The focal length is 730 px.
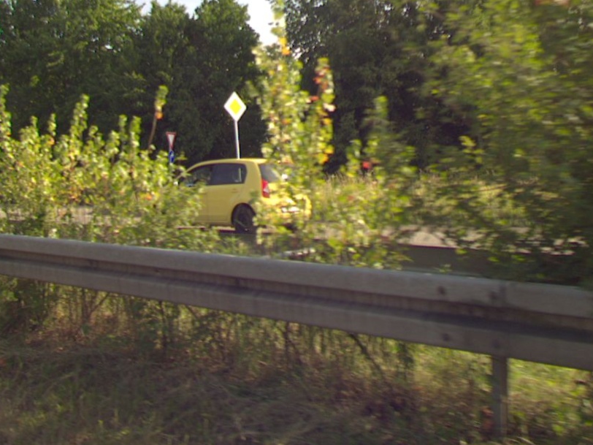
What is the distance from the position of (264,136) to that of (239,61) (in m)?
4.15

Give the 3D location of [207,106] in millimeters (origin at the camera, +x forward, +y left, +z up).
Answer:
(39550, 4887, 6231)

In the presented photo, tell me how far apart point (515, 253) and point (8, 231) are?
180 inches

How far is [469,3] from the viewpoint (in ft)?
9.41

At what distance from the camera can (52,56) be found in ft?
128

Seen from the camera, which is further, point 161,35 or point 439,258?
point 161,35

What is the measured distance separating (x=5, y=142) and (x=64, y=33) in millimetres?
36838

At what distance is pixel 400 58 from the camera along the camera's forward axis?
1461 inches

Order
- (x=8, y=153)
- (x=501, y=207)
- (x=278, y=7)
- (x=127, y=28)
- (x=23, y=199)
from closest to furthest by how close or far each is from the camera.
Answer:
(x=501, y=207) → (x=278, y=7) → (x=8, y=153) → (x=23, y=199) → (x=127, y=28)

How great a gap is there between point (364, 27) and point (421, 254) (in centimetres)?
3495

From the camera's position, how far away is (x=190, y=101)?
118 feet

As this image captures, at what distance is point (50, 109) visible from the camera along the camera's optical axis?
41.9m

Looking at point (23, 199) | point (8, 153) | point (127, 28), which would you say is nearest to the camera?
point (8, 153)

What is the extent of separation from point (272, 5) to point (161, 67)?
111 feet

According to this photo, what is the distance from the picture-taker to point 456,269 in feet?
12.5

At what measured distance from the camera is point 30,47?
40181 millimetres

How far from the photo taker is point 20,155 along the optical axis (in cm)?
560

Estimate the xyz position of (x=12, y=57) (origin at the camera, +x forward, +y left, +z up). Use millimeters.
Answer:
(41304, 16623, 9364)

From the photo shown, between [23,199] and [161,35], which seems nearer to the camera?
[23,199]

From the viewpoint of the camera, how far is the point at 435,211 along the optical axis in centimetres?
303

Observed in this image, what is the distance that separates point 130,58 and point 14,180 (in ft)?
114

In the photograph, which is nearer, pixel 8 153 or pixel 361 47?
pixel 8 153

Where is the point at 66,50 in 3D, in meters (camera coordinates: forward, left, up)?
(40.27, 13.12, 9.51)
